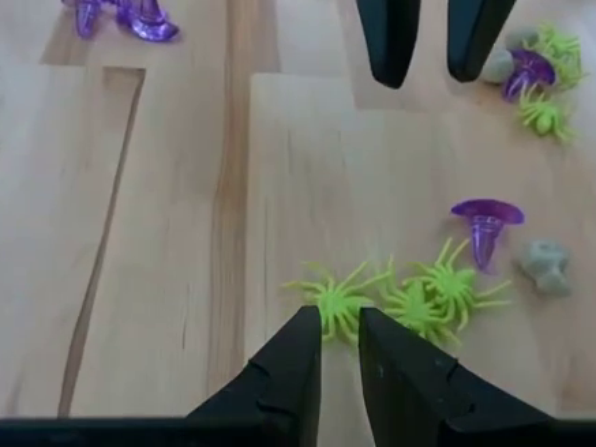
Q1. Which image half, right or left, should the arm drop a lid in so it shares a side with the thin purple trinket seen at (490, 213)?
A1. Right

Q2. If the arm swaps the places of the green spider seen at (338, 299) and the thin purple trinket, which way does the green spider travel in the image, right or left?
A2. Right

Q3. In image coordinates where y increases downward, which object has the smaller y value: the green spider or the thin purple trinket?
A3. The thin purple trinket

